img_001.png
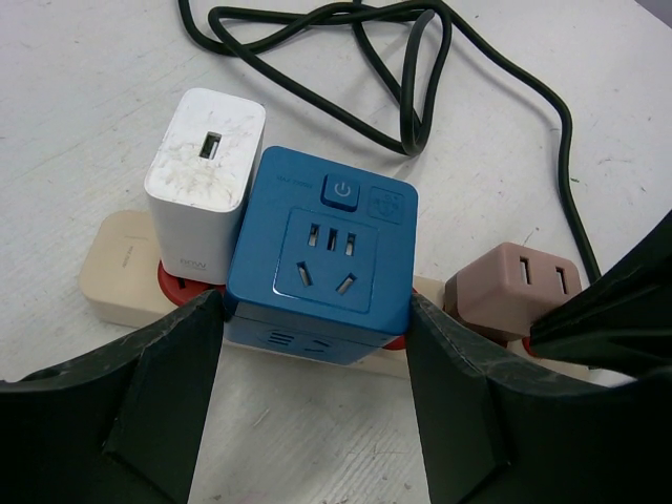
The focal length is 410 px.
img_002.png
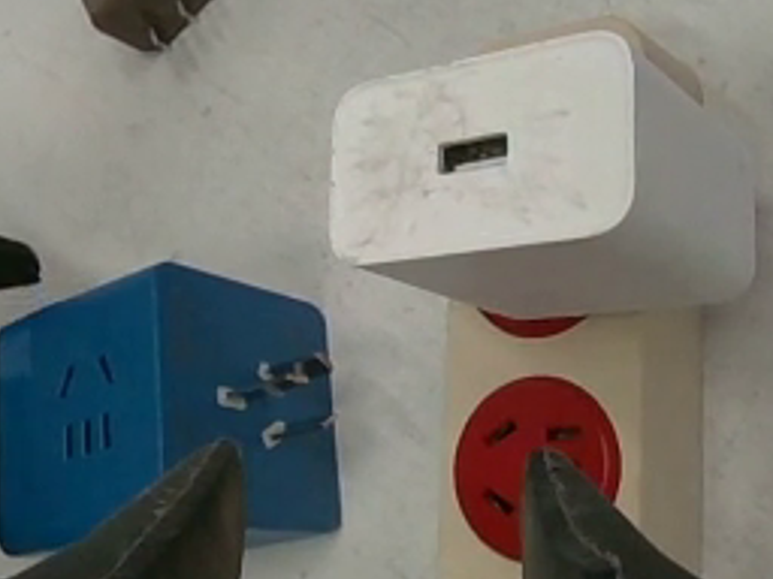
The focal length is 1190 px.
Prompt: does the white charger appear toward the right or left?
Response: right

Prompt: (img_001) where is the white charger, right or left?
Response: left

